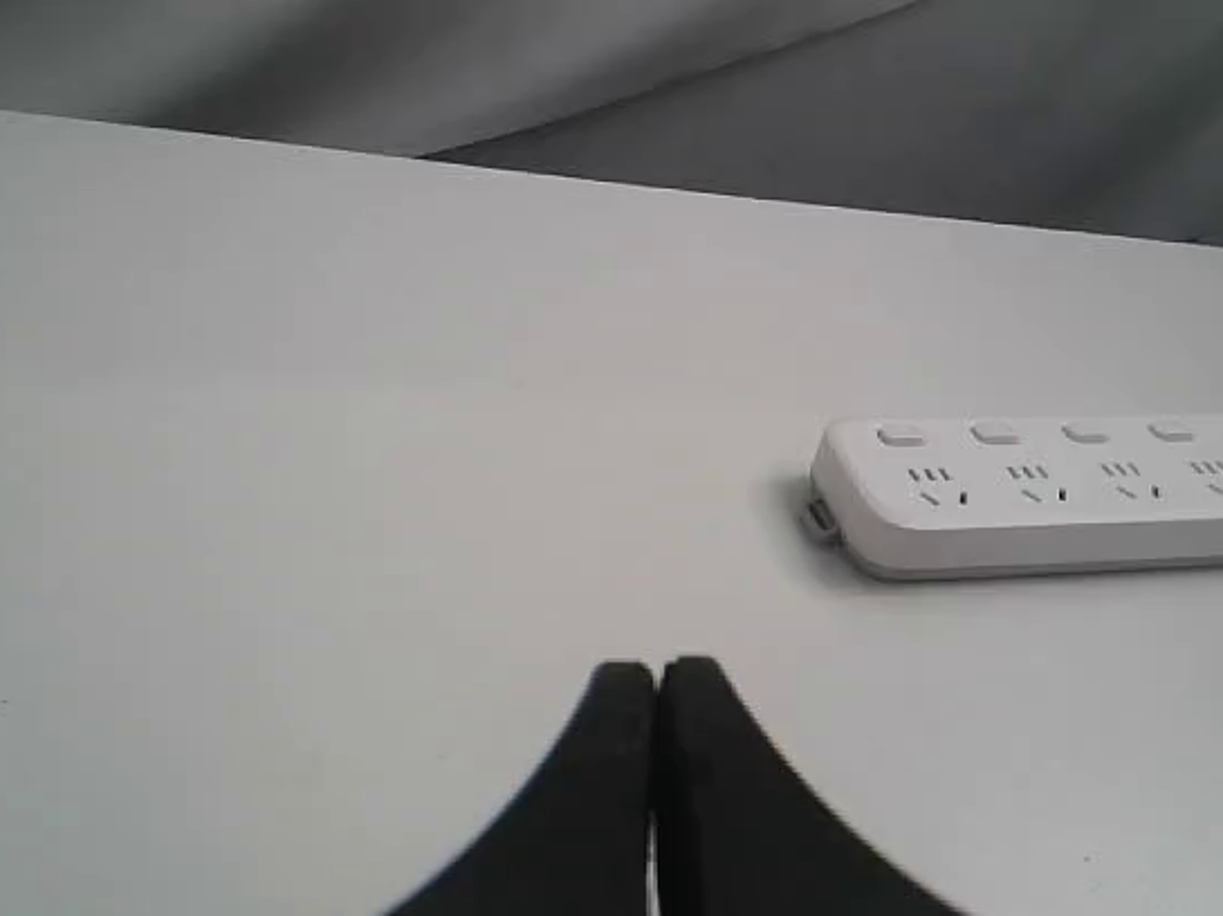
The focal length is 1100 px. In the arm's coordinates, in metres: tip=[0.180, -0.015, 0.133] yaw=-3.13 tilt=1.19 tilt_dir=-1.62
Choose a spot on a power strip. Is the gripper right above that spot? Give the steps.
Power strip: at (918, 495)
Where the gripper would land: below the picture
Error right in the picture ~ 0.120 m
Error up in the picture ~ 0.224 m
Picture right, in the arm's axes = (cos(yaw), sin(yaw)) = (cos(-3.13), sin(-3.13)) = (-1.000, -0.012)
Picture up, in the arm's axes = (-sin(yaw), cos(yaw)) = (0.012, -1.000)
Move = error right * picture right + error up * picture up = 0.120 * (-1.000, -0.012) + 0.224 * (0.012, -1.000) = (-0.117, -0.225) m
Goal = tip + move = (0.180, -0.015) + (-0.117, -0.225) = (0.063, -0.240) m
Distance to move = sqrt((-0.117)**2 + (-0.225)**2) = 0.254 m
Lined up (within 0.02 m)? 0.254 >= 0.02, so no
